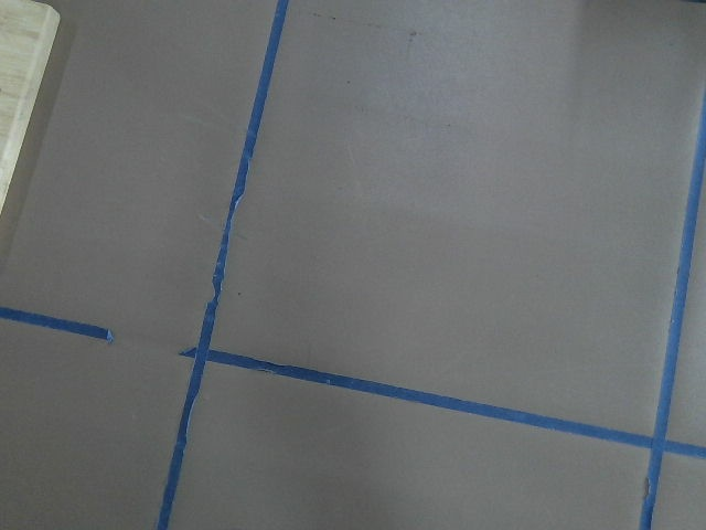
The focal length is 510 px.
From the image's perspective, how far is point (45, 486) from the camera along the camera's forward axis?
1.432 ft

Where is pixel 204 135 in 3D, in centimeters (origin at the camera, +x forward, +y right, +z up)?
(46.6, -13.7, 11.7)

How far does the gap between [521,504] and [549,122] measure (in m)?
0.34

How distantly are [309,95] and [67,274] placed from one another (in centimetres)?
27.0

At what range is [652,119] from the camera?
0.46m

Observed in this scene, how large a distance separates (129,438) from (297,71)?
0.36 metres

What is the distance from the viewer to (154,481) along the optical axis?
1.432 feet

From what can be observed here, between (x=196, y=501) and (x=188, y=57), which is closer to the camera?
(x=196, y=501)

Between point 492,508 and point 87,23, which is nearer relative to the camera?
point 492,508

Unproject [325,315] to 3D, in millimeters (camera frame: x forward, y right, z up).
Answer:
(450, -25, -46)

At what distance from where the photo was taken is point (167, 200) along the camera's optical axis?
1.511 feet

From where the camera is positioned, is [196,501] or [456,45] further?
[456,45]

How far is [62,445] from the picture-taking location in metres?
0.44

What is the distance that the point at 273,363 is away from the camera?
446 millimetres

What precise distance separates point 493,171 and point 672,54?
0.20 m

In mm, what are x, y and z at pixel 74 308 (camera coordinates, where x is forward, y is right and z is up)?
(452, -248, -40)

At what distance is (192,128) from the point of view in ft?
1.53

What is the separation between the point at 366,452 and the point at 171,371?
0.18 meters

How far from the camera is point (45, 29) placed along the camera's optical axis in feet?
1.52

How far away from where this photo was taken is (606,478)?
1.425ft

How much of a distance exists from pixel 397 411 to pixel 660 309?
0.812 feet
